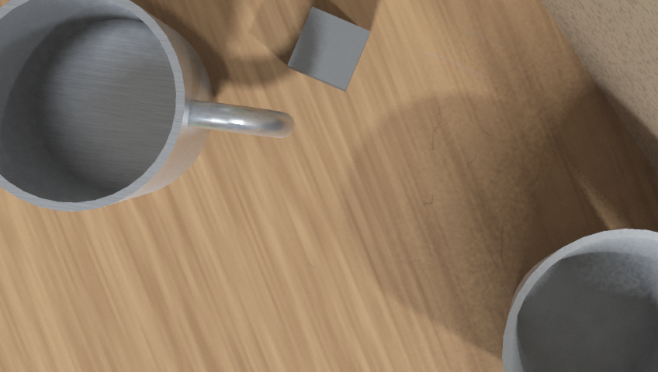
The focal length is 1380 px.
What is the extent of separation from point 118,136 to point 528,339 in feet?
0.63

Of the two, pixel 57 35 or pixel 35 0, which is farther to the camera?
pixel 57 35

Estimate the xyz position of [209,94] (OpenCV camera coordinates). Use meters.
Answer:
(-0.049, -0.037, 0.566)

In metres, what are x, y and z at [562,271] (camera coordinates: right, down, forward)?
(0.099, 0.036, 0.582)

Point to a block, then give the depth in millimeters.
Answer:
(328, 49), 557 millimeters

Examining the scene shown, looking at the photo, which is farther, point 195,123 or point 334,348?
point 334,348

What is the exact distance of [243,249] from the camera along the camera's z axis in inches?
23.07

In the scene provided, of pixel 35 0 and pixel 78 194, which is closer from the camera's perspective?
pixel 35 0

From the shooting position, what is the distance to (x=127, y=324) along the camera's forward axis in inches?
23.13

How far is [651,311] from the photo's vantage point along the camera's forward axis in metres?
0.58

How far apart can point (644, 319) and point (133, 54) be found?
24.3 centimetres

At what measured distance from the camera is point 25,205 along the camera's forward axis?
0.59m

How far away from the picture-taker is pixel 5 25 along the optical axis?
1.590ft

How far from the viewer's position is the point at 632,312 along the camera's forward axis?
0.58 m

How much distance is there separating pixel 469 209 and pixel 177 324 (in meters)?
0.13

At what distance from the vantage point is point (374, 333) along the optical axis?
58.7 cm

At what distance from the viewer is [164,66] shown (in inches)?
22.81

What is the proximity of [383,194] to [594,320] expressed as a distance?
0.10 meters
